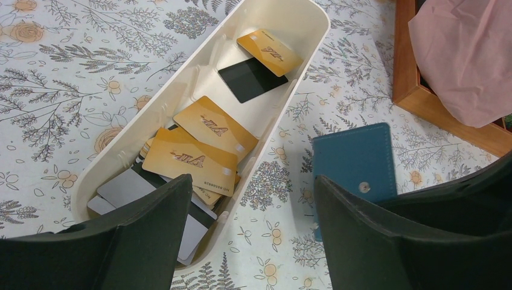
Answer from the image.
Which half of the picture (right or left) would you mask so that the blue card holder at pixel column 352, row 152 disappears?
right
To move the blue card holder at pixel column 352, row 152 off the picture by the shortest route, should it be slid left or right?
right
